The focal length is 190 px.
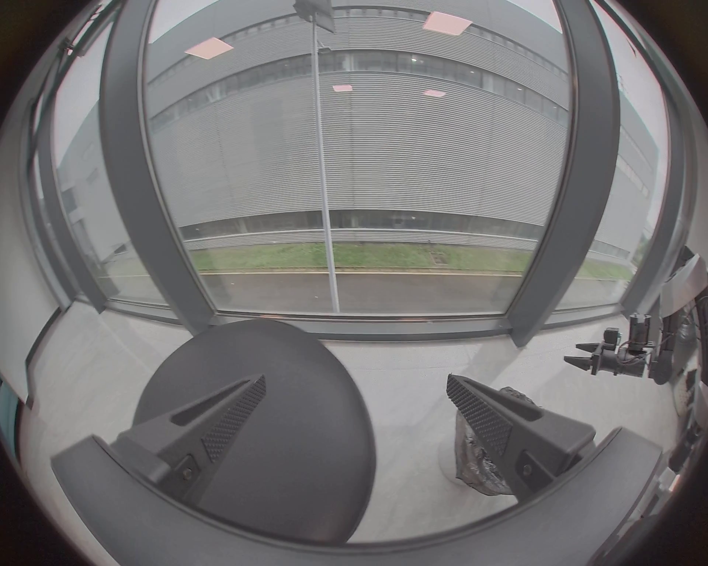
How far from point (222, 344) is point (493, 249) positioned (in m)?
0.773

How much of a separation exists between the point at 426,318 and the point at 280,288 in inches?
23.25

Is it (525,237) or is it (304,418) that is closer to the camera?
(304,418)

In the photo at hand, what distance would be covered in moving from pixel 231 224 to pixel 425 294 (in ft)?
2.342

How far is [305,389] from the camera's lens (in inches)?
6.99

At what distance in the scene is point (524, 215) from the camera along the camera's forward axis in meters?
0.484

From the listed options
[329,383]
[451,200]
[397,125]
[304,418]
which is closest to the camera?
[304,418]

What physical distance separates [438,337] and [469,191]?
21.39 inches

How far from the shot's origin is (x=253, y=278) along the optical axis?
25.90 inches

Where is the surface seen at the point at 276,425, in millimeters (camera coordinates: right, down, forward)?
(-73, 132, 146)

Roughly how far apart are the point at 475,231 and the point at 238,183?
72.8 cm

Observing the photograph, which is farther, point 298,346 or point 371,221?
point 371,221

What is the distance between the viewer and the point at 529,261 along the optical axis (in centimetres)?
58.6

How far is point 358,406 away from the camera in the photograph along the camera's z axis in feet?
0.565

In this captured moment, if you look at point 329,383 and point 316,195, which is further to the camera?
point 316,195

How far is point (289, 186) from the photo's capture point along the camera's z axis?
0.465 metres

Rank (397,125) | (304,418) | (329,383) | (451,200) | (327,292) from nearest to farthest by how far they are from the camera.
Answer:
(304,418) < (329,383) < (397,125) < (451,200) < (327,292)

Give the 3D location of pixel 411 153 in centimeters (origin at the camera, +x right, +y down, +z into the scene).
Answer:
(14.3, -32.9, 41.3)

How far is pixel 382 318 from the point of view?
2.510 feet

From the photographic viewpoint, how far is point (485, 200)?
18.59 inches

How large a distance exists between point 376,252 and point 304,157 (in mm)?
342

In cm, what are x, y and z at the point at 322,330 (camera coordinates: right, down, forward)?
(-12.7, 18.0, 73.0)

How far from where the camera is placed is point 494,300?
712mm
